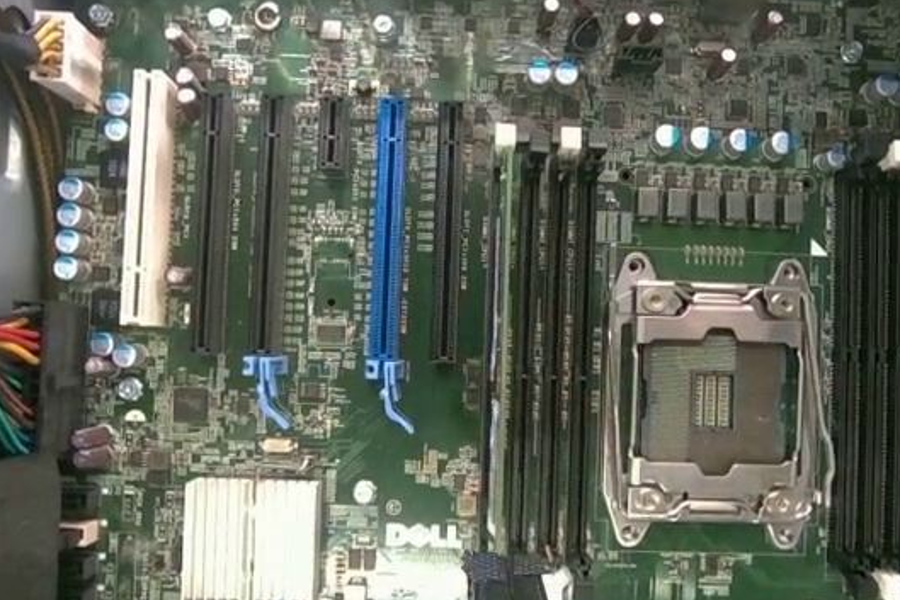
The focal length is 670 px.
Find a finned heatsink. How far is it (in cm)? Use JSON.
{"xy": [250, 544], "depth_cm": 22.5}
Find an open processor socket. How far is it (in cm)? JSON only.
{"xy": [712, 393], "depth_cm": 23.8}
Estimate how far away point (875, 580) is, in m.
0.23
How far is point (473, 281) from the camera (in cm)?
24.0
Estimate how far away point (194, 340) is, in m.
0.23
